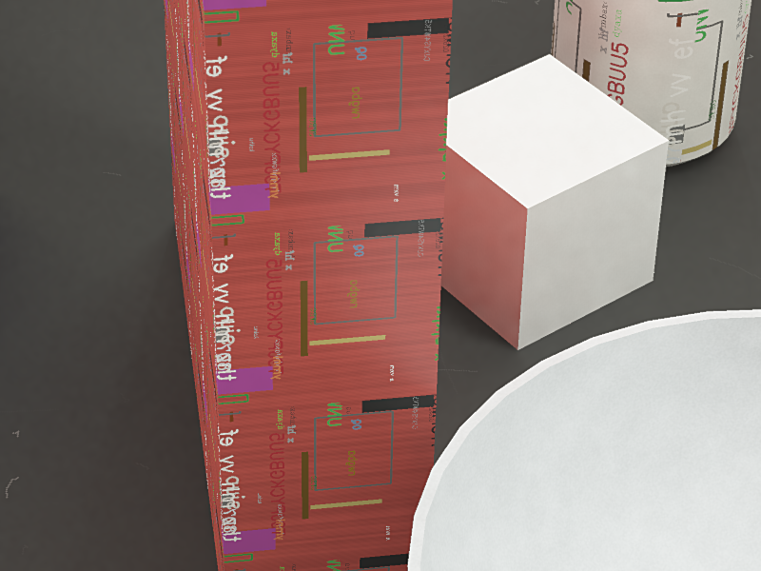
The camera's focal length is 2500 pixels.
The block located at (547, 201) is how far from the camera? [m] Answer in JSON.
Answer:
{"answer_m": 0.760}
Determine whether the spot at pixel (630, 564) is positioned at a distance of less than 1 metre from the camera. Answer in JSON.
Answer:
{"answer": true}
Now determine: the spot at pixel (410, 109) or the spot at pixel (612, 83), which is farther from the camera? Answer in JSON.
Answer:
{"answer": "spot at pixel (612, 83)"}
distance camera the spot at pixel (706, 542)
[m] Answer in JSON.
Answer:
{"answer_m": 0.702}
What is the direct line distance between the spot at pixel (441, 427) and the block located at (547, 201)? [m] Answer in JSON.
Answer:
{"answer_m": 0.076}
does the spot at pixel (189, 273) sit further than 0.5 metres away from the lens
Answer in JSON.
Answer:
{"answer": true}
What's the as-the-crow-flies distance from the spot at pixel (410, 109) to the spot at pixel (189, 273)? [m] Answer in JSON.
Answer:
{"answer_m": 0.180}
